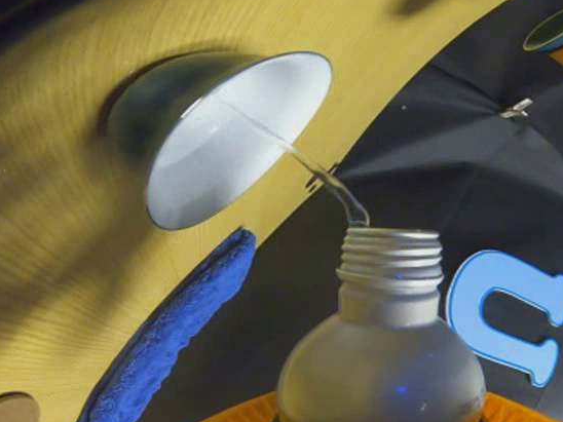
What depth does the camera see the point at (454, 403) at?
Depth: 6 centimeters.
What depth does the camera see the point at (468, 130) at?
Depth: 55 centimeters.
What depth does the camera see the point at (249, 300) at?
Depth: 53 centimeters.
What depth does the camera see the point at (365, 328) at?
Depth: 8 centimeters.
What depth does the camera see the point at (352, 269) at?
Depth: 9 centimeters.
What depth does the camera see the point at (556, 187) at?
Depth: 48 centimeters.
